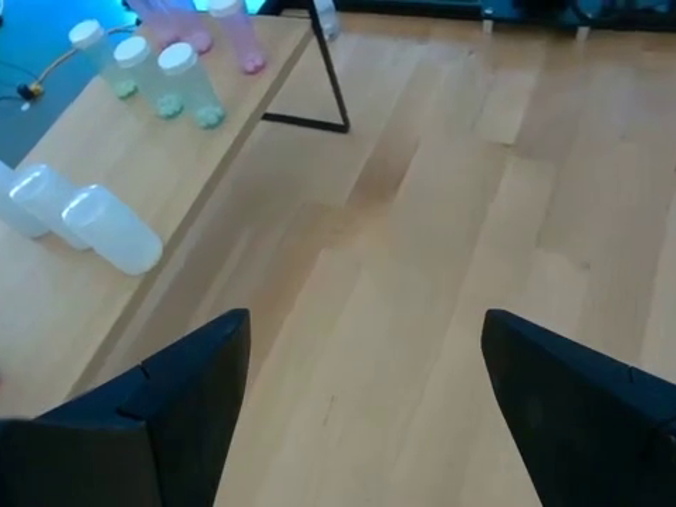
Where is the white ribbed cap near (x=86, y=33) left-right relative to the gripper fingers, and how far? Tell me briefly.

Approximately 20.4 cm to the left.

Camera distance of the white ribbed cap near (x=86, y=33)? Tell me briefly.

Maybe 36.7 cm.

